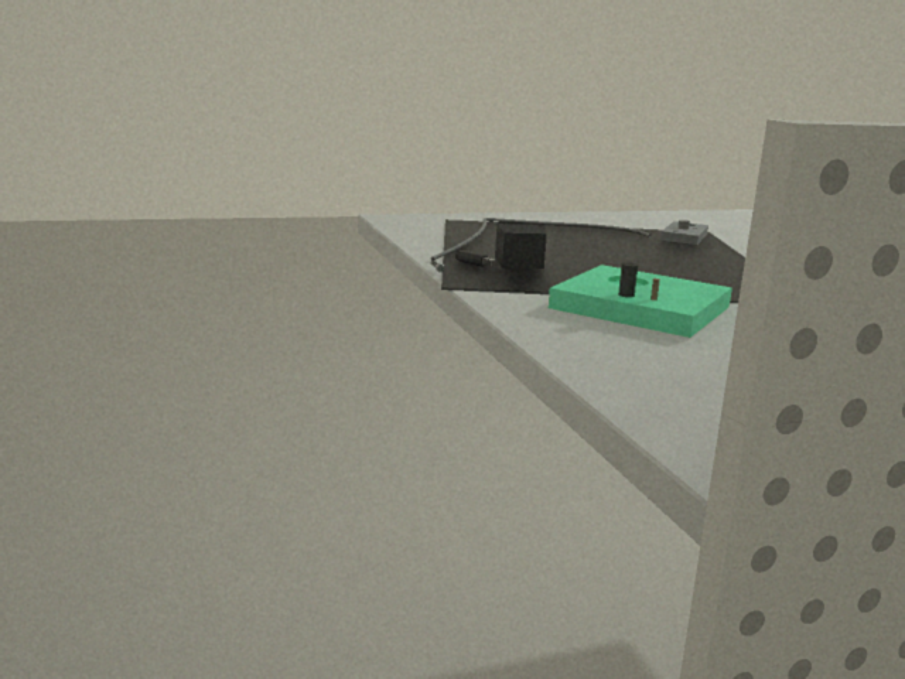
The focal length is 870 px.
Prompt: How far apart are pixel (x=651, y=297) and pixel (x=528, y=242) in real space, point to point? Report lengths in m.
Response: Roughly 0.204 metres

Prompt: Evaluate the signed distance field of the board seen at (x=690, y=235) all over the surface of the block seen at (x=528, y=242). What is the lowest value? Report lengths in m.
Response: Roughly 0.226 metres

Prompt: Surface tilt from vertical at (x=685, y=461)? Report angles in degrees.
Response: Roughly 90 degrees

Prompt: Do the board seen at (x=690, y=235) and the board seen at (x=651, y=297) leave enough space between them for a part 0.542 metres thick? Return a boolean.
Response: False

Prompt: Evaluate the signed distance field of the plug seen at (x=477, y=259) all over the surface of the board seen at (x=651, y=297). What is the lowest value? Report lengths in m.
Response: Roughly 0.115 metres

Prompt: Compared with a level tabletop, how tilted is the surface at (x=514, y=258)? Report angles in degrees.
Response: Roughly 90 degrees

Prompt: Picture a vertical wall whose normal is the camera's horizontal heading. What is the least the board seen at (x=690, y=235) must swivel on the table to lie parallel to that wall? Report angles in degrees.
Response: Roughly 66 degrees

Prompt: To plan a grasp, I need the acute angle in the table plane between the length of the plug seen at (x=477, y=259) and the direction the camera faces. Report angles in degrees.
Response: Roughly 51 degrees

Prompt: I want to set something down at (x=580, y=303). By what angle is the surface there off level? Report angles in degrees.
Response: Roughly 90 degrees

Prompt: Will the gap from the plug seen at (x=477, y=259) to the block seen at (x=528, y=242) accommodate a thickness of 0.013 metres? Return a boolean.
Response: False

